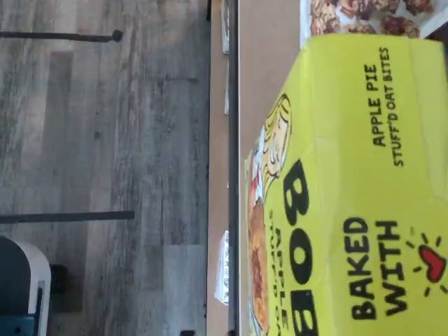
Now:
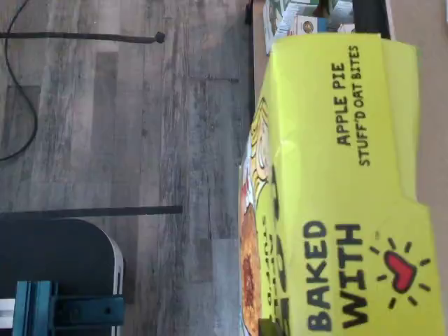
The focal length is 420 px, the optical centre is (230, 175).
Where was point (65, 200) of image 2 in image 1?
[14, 205]
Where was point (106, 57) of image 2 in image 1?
[60, 56]
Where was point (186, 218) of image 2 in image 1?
[138, 224]
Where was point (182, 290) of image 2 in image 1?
[131, 297]
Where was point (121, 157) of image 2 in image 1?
[73, 160]
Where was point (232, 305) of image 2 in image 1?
[181, 313]
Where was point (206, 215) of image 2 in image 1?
[159, 221]
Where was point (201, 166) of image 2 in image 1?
[156, 169]
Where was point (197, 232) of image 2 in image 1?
[148, 238]
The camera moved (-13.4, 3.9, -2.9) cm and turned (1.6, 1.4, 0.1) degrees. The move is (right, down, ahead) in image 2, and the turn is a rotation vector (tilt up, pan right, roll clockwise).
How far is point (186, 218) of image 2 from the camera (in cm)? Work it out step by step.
Same point in image 1: (138, 224)
Lens distortion: small
Without the rotation = (138, 224) rotated by (-1.6, -1.4, -0.1) degrees = (127, 236)
Disparity in x = 127 - 186 = -59 px
Pixels from centre = 127 - 230 = -103 px
Depth = (focal length · move right - pixels from centre · move ahead) / disparity = (420 · (-13.4) - (-103) · (-2.9)) / (-59) = (-5628 - 298.7) / (-59) = -5926.7 / (-59) = 100.5 cm
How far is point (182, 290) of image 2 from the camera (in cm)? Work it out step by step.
Same point in image 1: (131, 297)
Lens distortion: small
Without the rotation = (131, 297) rotated by (-1.6, -1.4, -0.1) degrees = (119, 311)
Disparity in x = 119 - 182 = -63 px
Pixels from centre = 119 - 230 = -111 px
Depth = (focal length · move right - pixels from centre · move ahead) / disparity = (420 · (-13.4) - (-111) · (-2.9)) / (-63) = (-5628 - 321.9) / (-63) = -5949.9 / (-63) = 94.4 cm
